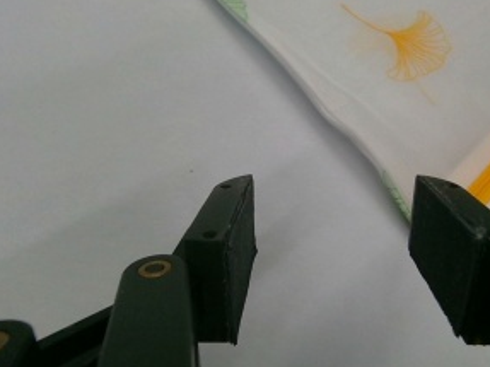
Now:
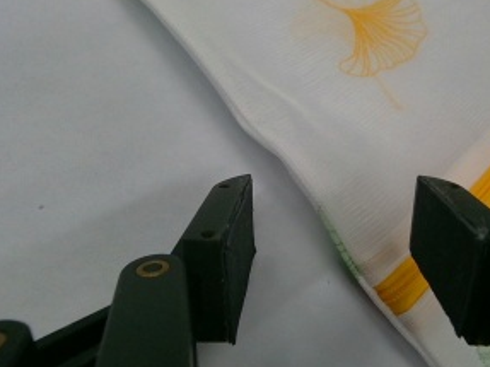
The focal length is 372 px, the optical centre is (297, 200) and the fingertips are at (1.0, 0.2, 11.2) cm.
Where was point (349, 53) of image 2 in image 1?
[393, 64]
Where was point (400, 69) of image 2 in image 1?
[432, 75]
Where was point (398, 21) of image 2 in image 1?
[428, 40]
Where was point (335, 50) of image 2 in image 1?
[383, 61]
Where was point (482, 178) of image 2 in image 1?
out of view
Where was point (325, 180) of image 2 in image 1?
[388, 156]
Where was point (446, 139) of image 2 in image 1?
[470, 127]
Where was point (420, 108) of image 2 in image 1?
[449, 104]
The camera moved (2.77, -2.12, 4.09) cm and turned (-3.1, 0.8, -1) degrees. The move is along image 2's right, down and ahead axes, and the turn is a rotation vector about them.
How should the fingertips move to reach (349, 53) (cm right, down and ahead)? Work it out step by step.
Match in image 1: (393, 64)
Lens distortion: small
With the camera's turn undone = (393, 64) rotated by (3.1, -0.8, 1) degrees = (392, 43)
Disparity in x = 392 - 349 = 43 px
Pixels from centre = 392 - 297 = 95 px
Depth = (focal length × move right - pixels from centre × move ahead) / disparity = (372 × 2.77 - 95 × 4.09) / 43 = (1030.44 - 388.55) / 43 = 641.89 / 43 = 14.9 cm
Right of the camera = (x - centre x) × depth / focal length = (349 - 297) × 14.9 / 372 = 2.1 cm
Down from the camera = (y - centre y) × depth / focal length = (53 - 200) × 14.9 / 372 = -5.9 cm
Offset = (right, down, depth) - fingertips = (2.1, -5.9, 14.9) - (1.0, 0.2, 11.2) = (1.1, -6.1, 3.7) cm
Between the fingers? no
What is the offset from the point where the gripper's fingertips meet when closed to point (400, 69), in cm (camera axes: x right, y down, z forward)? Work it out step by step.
Match in image 1: (432, 75)
Lens distortion: small
With the camera's turn undone = (432, 75) rotated by (3.1, -0.8, 1) degrees = (431, 55)
Disparity in x = 431 - 400 = 31 px
Pixels from centre = 431 - 297 = 134 px
Depth = (focal length × move right - pixels from centre × move ahead) / disparity = (372 × 2.77 - 134 × 4.09) / 31 = (1030.44 - 548.06) / 31 = 482.38 / 31 = 15.6 cm
Right of the camera = (x - centre x) × depth / focal length = (400 - 297) × 15.6 / 372 = 4.3 cm
Down from the camera = (y - centre y) × depth / focal length = (69 - 200) × 15.6 / 372 = -5.5 cm
Offset = (right, down, depth) - fingertips = (4.3, -5.5, 15.6) - (1.0, 0.2, 11.2) = (3.3, -5.7, 4.4) cm
Between the fingers? no
